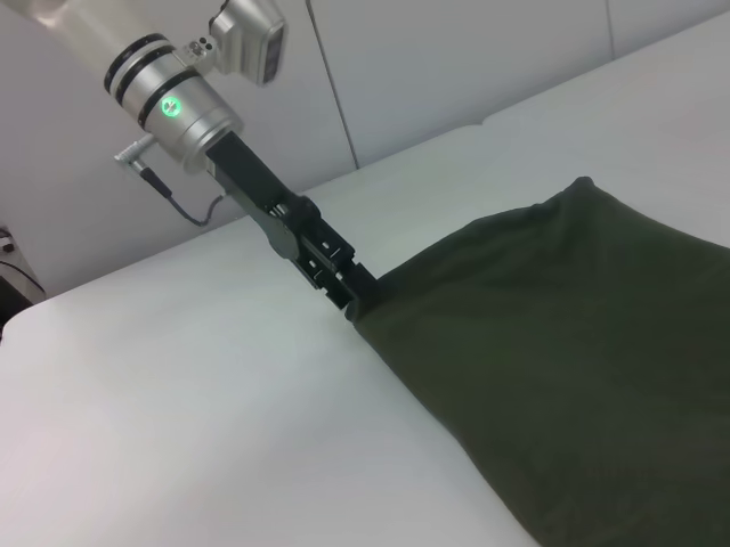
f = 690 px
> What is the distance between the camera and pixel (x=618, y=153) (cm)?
69.0 cm.
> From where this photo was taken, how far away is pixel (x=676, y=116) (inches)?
28.6 in.
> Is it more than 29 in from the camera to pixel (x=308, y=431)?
No.
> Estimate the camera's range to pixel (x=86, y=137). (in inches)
30.1 in.
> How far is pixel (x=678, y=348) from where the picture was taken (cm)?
40.3 cm.
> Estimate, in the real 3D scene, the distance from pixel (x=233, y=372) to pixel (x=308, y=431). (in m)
0.118 m.
